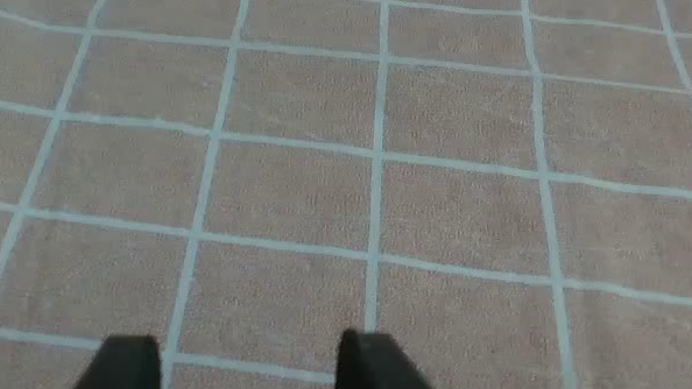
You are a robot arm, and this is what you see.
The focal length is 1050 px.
What distance separates pixel x=492, y=7 from the camera?
A: 65.8 cm
B: 20.9 cm
C: 37.1 cm
C
Would you say pixel x=493, y=369 lies more than 60 cm from where the camera is?
A: No
B: Yes
A
pixel x=33, y=9 vs pixel x=147, y=243, which is further away
A: pixel x=147, y=243
B: pixel x=33, y=9
B
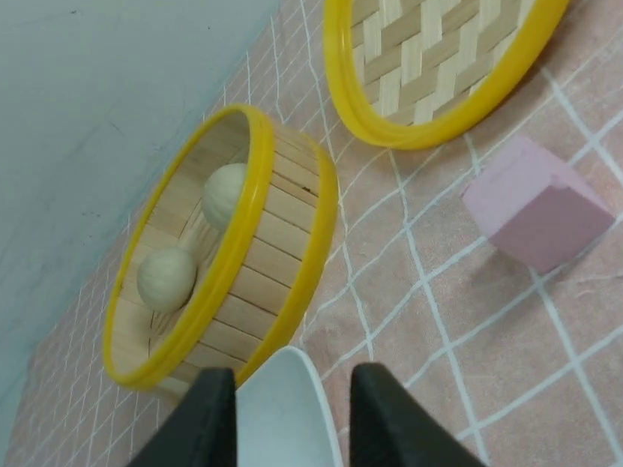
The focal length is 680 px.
What distance separates pixel x=124, y=279 from the camera?
A: 30.7 cm
B: 56.2 cm
B
Would you say pixel x=94, y=48 lies more than 51 cm from where the camera is?
A: Yes
B: No
A
pixel x=193, y=204 vs pixel x=467, y=27, which is further away
A: pixel x=467, y=27
B: pixel x=193, y=204
B
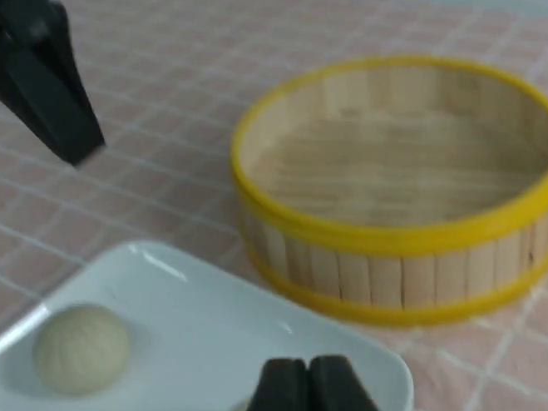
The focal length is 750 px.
What distance separates pixel x=402, y=245 from the camera?
A: 41.6 cm
B: 20.6 cm
A
Would you say pixel x=220, y=368 lies more than 30 cm from where the camera is?
A: Yes
B: No
A
pixel x=126, y=109 vs pixel x=521, y=131, which is further away
A: pixel x=126, y=109
B: pixel x=521, y=131
A
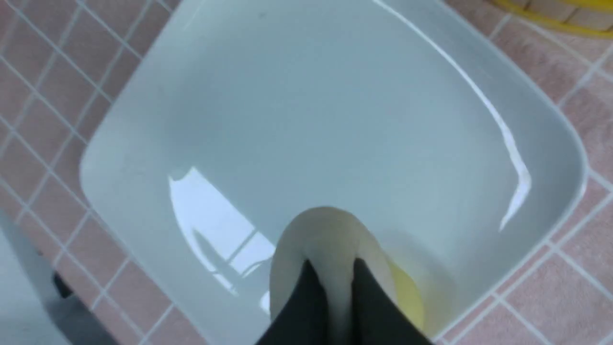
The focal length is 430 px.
What distance separates pixel x=518, y=64 from the camera?
A: 22.4 cm
B: 42.6 cm
C: 11.8 cm
A
Would you say pixel x=153, y=164 lies more than 54 cm from where the camera is?
A: Yes
B: No
B
pixel x=344, y=182 vs pixel x=127, y=237, which is further away
A: pixel x=127, y=237
B: pixel x=344, y=182
A
